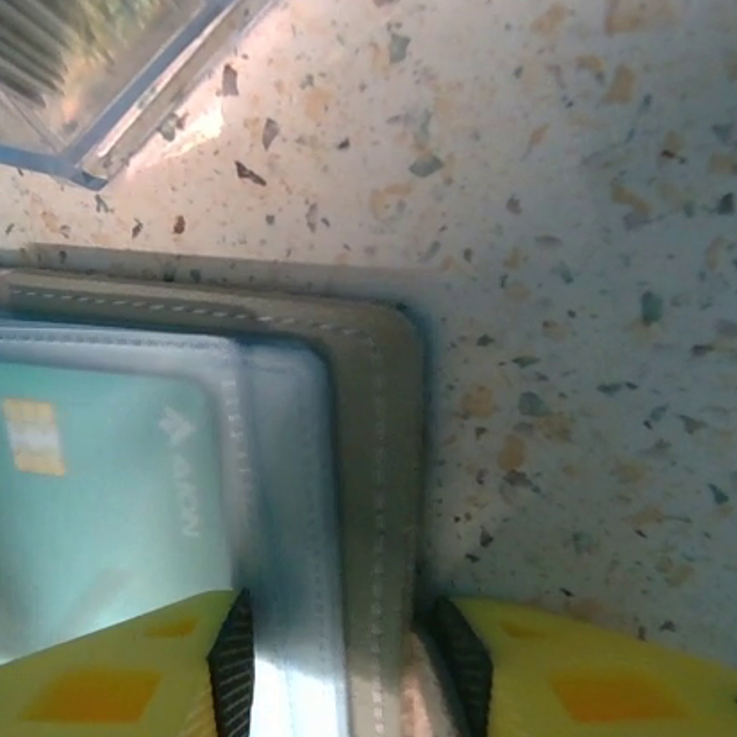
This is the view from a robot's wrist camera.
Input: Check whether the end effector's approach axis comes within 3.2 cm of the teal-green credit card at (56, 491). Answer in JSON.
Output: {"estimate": false}
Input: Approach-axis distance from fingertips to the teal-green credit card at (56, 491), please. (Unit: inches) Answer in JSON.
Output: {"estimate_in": 0.3}
